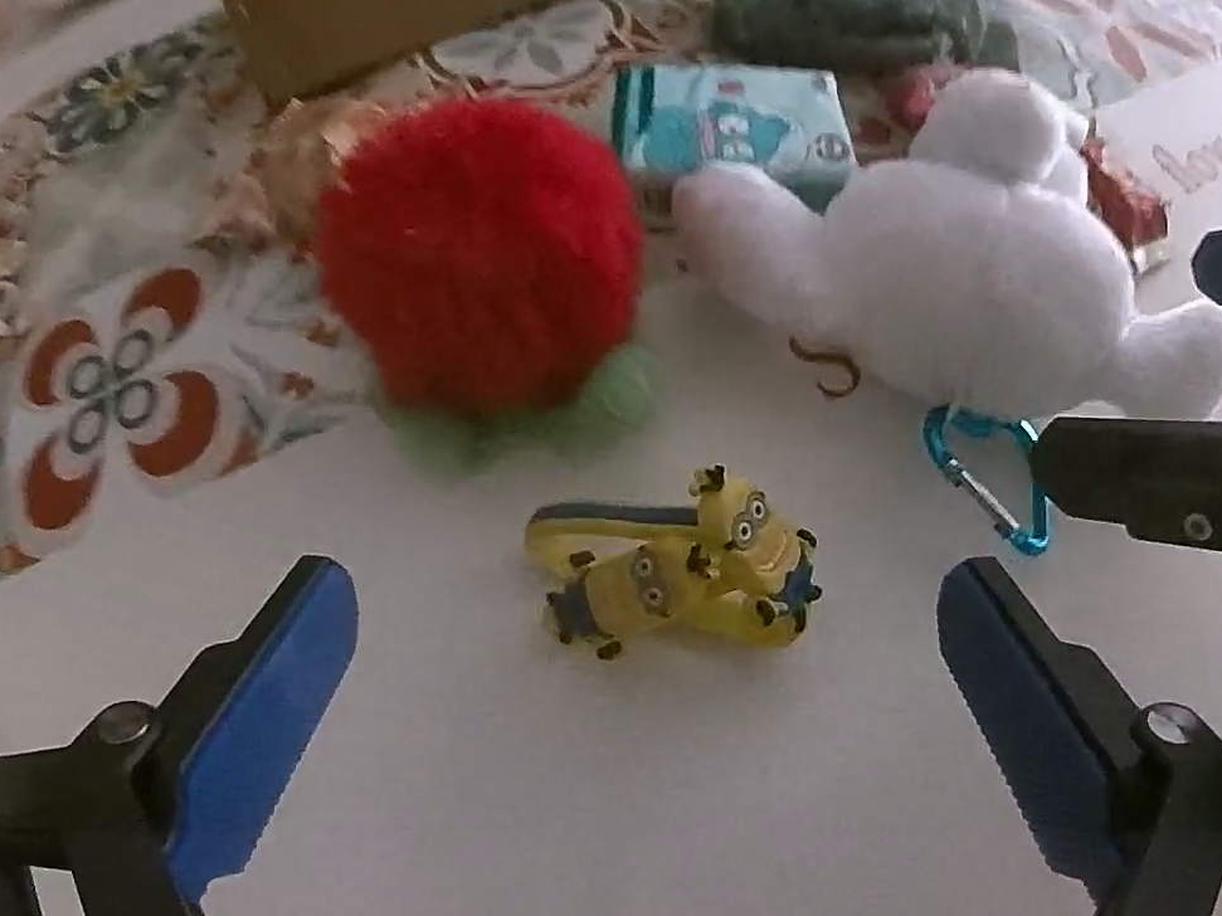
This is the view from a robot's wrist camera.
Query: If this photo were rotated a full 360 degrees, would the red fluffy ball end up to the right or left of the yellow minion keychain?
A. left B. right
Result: A. left
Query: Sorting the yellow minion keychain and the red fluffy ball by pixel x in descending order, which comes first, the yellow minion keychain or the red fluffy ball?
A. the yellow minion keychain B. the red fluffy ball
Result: A. the yellow minion keychain
